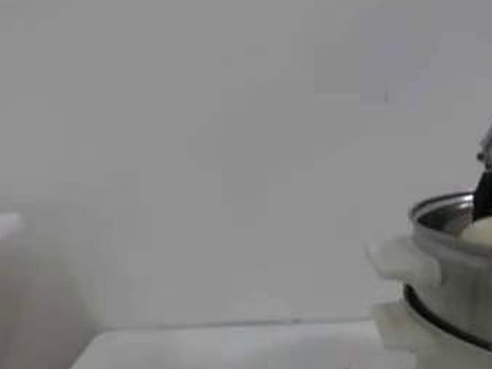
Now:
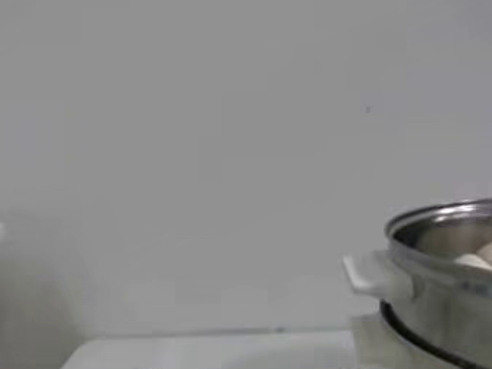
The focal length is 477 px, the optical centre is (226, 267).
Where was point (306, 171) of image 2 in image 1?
[323, 159]
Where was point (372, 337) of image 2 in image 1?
[397, 324]
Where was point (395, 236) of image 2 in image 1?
[420, 220]
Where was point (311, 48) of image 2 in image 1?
[329, 34]
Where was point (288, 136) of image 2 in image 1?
[305, 124]
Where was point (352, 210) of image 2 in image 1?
[369, 199]
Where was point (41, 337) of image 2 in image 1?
[57, 328]
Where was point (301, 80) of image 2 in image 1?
[318, 67]
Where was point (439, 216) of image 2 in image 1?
[463, 203]
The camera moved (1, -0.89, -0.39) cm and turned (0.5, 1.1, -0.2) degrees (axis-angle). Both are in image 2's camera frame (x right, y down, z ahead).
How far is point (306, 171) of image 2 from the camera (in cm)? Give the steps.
Match in image 1: (323, 159)
Lens distortion: small
Corrected for the turn = (323, 159) rotated by (-0.5, -1.1, 0.2) degrees = (314, 164)
Disparity in x = 314 - 306 = 8 px, too small to triangulate
Estimated depth ≈ 67.8 cm
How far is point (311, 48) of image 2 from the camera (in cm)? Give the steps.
Match in image 1: (329, 34)
Lens distortion: small
Corrected for the turn = (329, 34) rotated by (-0.5, -1.1, 0.2) degrees = (320, 40)
Disparity in x = 320 - 311 = 9 px, too small to triangulate
Estimated depth ≈ 62.9 cm
